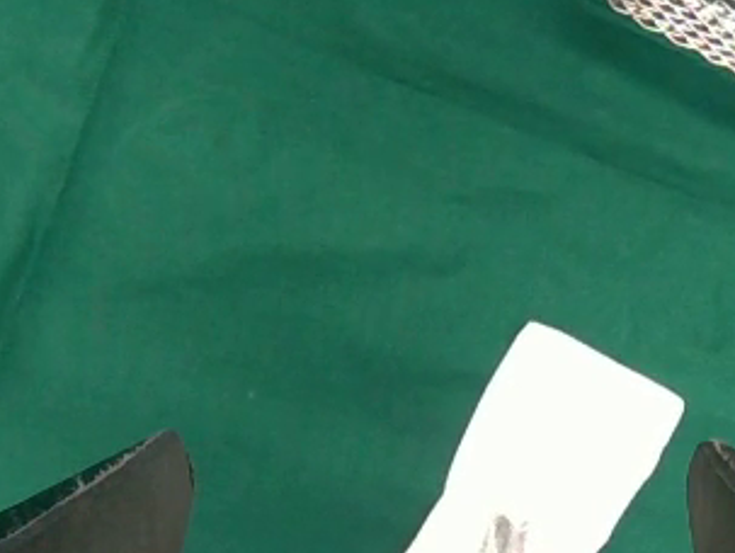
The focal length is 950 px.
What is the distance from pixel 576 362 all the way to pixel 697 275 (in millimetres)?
42

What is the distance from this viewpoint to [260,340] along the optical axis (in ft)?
0.872

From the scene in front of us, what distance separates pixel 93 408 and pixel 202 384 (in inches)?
1.21

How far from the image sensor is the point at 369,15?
0.855 ft

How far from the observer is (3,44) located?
266 mm

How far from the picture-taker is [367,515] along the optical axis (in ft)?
0.873

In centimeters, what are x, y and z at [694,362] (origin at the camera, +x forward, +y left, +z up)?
(26.0, -9.3, -2.4)

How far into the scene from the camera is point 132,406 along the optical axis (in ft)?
0.880

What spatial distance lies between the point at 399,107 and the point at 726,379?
0.119m

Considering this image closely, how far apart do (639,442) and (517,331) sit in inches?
1.84

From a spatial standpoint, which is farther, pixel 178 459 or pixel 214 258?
pixel 214 258

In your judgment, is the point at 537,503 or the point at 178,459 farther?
the point at 537,503

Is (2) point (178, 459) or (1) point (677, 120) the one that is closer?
(2) point (178, 459)

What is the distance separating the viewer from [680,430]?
0.855 ft

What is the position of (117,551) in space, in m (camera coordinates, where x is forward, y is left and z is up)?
(0.122, 0.031, -0.035)

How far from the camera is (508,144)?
26.0 centimetres

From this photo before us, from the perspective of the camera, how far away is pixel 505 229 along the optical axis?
26.1 cm

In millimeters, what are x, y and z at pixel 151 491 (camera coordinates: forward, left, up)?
(134, 30, -30)

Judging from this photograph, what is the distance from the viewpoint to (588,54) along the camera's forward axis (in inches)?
10.14

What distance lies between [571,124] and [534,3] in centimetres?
3.3

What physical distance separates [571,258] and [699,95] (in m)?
0.056
